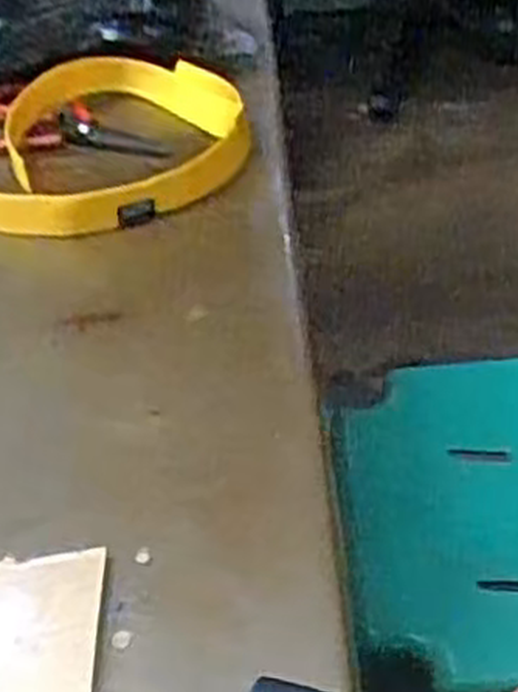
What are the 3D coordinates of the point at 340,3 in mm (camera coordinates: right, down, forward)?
(199, -785, 2511)

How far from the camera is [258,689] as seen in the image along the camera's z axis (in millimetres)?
358

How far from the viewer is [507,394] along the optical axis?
0.934 meters

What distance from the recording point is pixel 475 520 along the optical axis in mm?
831

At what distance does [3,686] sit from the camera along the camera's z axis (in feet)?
1.256

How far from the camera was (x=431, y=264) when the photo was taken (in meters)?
1.763

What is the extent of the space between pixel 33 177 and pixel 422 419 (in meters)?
0.399

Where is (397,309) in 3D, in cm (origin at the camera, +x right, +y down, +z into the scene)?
(24.5, -6.0, 178.4)

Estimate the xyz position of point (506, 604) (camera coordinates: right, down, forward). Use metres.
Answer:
(0.195, 0.203, 0.766)

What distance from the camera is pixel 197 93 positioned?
80.5 centimetres

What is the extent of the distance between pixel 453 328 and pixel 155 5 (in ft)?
3.767

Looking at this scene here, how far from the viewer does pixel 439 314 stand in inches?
71.65

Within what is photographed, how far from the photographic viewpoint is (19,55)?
0.826m

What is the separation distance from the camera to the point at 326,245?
1696mm
